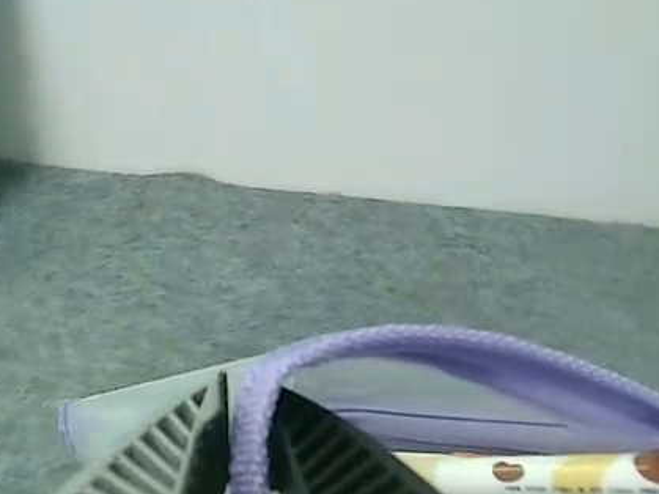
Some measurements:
Query: Could you figure out which of the pouch seen at (x=482, y=356) and the surface at (x=265, y=348) is farther away?
Result: The surface at (x=265, y=348).
Query: From where the camera stands, is the surface at (x=150, y=40) or the surface at (x=41, y=400) closer?
Result: The surface at (x=41, y=400).
Query: Need the farther of the surface at (x=106, y=383) and the surface at (x=482, y=362) from the camera.
Result: The surface at (x=106, y=383).
Query: From the pouch seen at (x=482, y=356), how far is the surface at (x=14, y=340)?
Result: 28.9 centimeters.
Query: Where along the depth axis is the surface at (x=438, y=398), counting from the camera?
Result: 16.0 centimeters.
Query: What's the length of the vector from the surface at (x=482, y=362) to the surface at (x=150, y=40)?
Result: 38.2 centimeters.
